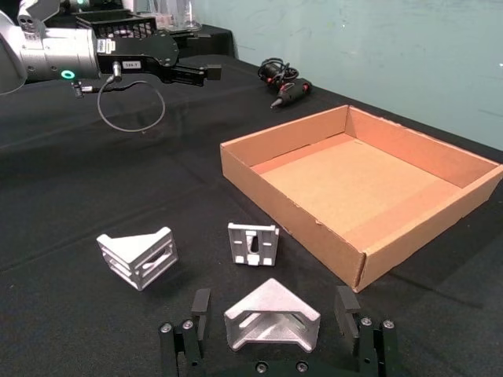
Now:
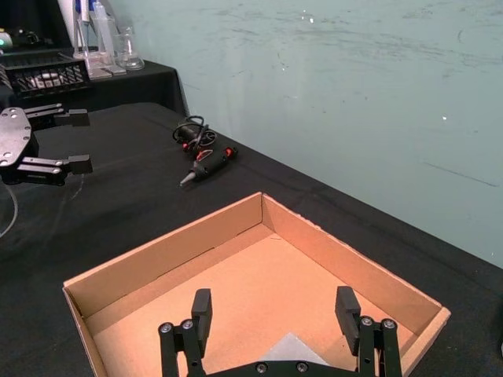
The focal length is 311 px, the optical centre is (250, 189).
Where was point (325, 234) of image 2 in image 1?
[405, 129]
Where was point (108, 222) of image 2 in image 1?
[220, 128]
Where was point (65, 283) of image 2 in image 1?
[222, 144]
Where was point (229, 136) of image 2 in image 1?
hidden
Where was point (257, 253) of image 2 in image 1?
[345, 148]
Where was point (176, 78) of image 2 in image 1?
[231, 39]
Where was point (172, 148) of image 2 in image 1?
[252, 87]
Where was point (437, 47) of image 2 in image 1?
out of view
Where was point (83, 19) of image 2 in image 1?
out of view
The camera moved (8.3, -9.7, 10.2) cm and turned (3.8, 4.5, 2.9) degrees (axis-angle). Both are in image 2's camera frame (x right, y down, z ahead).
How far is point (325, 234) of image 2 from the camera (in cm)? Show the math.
Same point in image 1: (405, 129)
Lens distortion: small
With the camera's turn undone = (405, 129) rotated by (-3.8, -4.5, -2.9) degrees = (372, 145)
Disparity in y = 145 − 234 = -89 px
Pixels from centre = 145 − 189 = -44 px
Depth = (focal length × move down − pixels from centre × move ahead) ÷ disparity = (311 × (-9.7) − (-44) × 10.2) ÷ (-89) = (-3016.7 − (-448.8)) ÷ (-89) = -2567.9 ÷ (-89) = 28.9 cm
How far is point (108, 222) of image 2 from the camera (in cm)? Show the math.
Same point in image 1: (220, 128)
Lens distortion: small
With the camera's turn undone = (220, 128) rotated by (-3.8, -4.5, -2.9) degrees = (193, 151)
Disparity in x = 193 − 108 = 85 px
Pixels from centre = 193 − 250 = -57 px
Depth = (focal length × move right − pixels from centre × move ahead) ÷ disparity = (311 × 8.3 − (-57) × 10.2) ÷ 85 = (2581.3 − (-581.4)) ÷ 85 = 3162.7 ÷ 85 = 37.2 cm
